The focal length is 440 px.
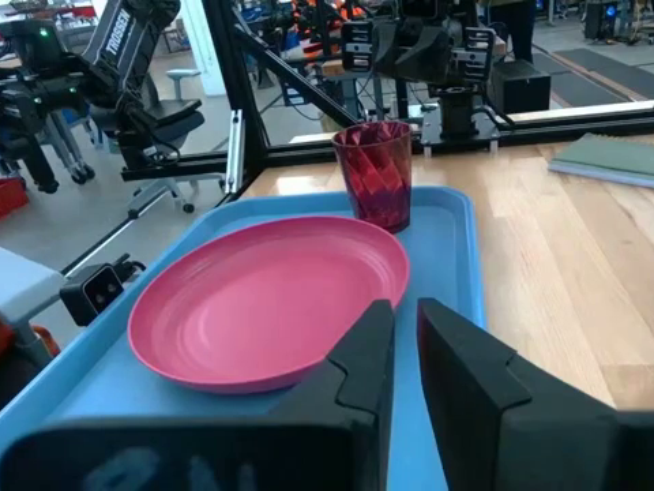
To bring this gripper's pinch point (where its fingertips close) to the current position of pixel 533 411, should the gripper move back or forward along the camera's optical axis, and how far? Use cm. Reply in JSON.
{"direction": "back", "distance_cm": 5.1}

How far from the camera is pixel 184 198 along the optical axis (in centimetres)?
301.3

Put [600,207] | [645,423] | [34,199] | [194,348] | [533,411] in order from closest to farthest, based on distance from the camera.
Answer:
1. [645,423]
2. [533,411]
3. [194,348]
4. [600,207]
5. [34,199]

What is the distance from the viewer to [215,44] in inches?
29.48

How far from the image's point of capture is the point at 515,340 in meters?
0.34

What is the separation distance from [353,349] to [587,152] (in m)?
0.65

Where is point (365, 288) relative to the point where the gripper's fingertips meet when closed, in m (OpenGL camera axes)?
(0.017, -0.022, -0.315)

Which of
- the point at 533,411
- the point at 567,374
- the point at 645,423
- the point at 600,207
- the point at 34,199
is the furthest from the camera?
the point at 34,199

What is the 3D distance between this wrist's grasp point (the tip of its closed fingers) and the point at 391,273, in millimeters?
313

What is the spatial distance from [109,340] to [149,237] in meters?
2.31

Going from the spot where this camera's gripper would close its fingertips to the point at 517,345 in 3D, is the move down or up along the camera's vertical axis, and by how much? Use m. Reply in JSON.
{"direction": "down", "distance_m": 0.060}

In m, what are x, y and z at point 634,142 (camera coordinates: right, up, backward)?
(0.440, 0.147, -0.595)

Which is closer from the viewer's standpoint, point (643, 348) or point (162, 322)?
point (643, 348)

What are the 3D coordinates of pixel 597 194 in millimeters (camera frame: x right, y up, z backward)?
(332, 63, -516)

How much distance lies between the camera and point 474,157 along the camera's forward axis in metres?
0.69

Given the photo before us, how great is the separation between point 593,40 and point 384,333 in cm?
602.3

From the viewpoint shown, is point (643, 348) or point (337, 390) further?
point (643, 348)

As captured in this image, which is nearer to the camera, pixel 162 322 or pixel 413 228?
pixel 162 322

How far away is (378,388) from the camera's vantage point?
6.4 centimetres

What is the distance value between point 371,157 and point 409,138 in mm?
51

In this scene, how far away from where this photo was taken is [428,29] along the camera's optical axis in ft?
1.57

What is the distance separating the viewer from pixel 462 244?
451mm

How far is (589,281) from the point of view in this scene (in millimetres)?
382

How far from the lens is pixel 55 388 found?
0.37m

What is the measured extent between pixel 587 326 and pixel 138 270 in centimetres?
44.7

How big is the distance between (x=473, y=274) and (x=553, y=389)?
0.34 meters

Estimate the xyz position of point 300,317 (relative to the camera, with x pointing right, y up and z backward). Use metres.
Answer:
(-0.023, -0.065, -0.408)
